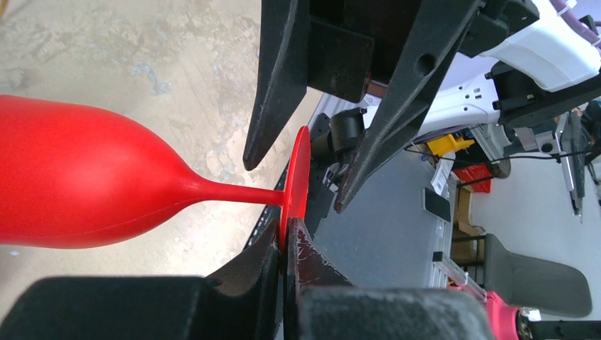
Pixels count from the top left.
camera-to-spot at pixel column 534, row 211 distance: 2.39m.
the spot at pixel column 493, row 224 or the bowl at column 78, row 177 in front: The bowl at column 78, row 177.
range the spot at pixel column 526, row 269 to the spot at pixel column 534, row 211: 0.53m.
the spot at pixel column 526, row 269 range from camera: 2.13m.
point-to-point distance the bowl at column 78, row 177–the spot at pixel column 493, row 224: 2.99m.
the spot at pixel column 108, row 151 camera range: 0.14m.
the spot at pixel column 251, row 27 depth value: 0.62m.
the spot at pixel column 437, row 198 → the spot at pixel column 564, row 199 length: 2.12m.
